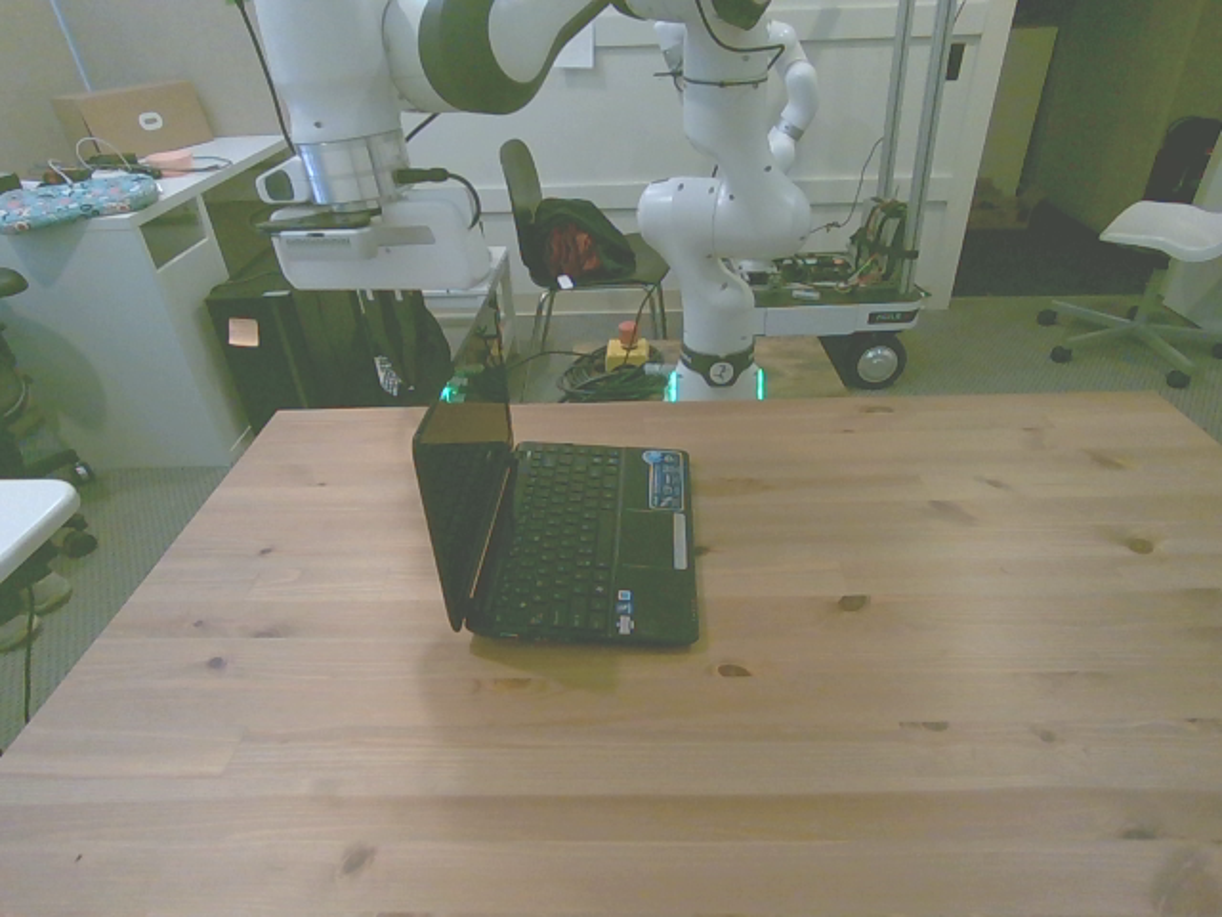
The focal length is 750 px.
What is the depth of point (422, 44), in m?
0.56
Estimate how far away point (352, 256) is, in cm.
65.0
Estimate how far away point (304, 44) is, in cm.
54.1
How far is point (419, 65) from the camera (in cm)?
57.3
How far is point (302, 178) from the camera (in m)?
0.60
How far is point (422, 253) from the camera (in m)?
0.62
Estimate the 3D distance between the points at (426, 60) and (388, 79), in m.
0.06
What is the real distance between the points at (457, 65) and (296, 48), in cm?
11.5
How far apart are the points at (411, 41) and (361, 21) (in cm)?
3.7
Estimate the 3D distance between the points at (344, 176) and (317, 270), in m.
0.11
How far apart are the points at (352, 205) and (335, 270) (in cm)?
7.4
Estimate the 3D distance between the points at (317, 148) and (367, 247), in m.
0.09
